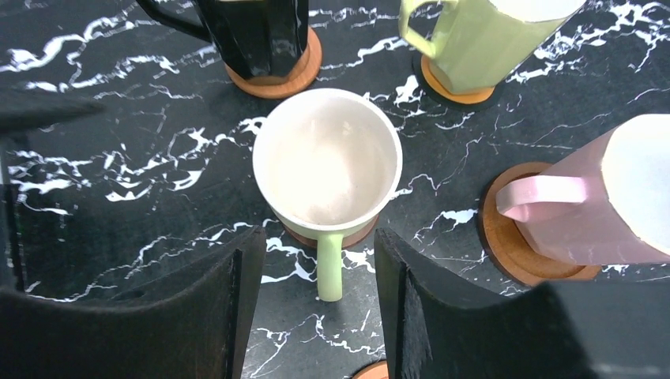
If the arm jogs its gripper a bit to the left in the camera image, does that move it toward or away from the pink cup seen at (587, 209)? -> away from
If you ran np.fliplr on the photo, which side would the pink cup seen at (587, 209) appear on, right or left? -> left
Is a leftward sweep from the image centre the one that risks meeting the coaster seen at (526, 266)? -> no
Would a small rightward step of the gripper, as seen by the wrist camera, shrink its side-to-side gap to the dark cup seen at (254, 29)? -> no
